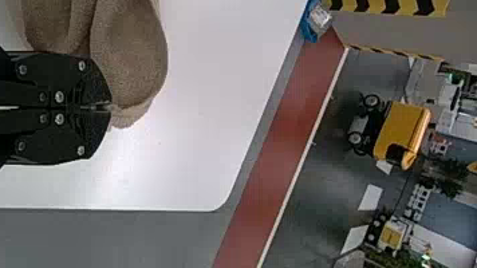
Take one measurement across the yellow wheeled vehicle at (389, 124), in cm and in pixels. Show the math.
Physical size ~ 74.7 cm
Opposite edges: (378, 159), (397, 102)
Size in the image = sqrt((397 - 378)**2 + (159 - 102)**2) = 60 px
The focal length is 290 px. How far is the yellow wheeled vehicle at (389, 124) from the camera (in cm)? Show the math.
Depth = focal length * physical size / size in the image = 290 * 74.7 / 60 = 361.1 cm
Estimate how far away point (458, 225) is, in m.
11.496
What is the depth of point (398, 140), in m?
3.418
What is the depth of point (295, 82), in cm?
235.6
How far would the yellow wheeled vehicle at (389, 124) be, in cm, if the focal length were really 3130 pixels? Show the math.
Depth = focal length * physical size / size in the image = 3130 * 74.7 / 60 = 3896.8 cm
